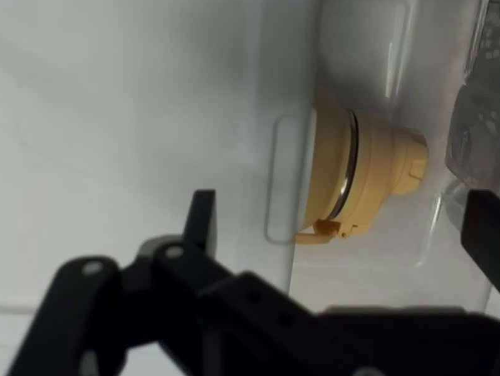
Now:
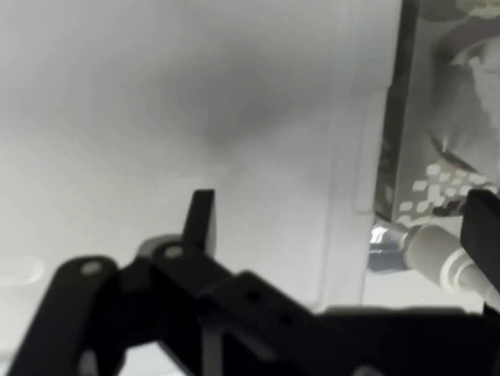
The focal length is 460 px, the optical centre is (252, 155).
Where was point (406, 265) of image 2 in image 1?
out of view
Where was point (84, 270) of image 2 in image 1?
on the gripper
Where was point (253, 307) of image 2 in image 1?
on the gripper
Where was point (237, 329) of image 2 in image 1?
on the gripper
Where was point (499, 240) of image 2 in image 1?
on the gripper
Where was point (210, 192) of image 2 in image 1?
on the gripper
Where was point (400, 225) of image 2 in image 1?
out of view
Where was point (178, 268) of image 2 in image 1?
on the gripper
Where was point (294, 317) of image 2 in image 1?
on the gripper
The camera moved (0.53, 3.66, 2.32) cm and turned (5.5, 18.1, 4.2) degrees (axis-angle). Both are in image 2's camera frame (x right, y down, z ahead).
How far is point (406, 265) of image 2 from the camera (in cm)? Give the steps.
Same point in image 1: out of view, so can't triangulate
Depth ≈ 26.3 cm
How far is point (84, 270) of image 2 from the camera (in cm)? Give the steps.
Same point in image 1: it moves with the camera, so can't triangulate
Depth ≈ 10.6 cm
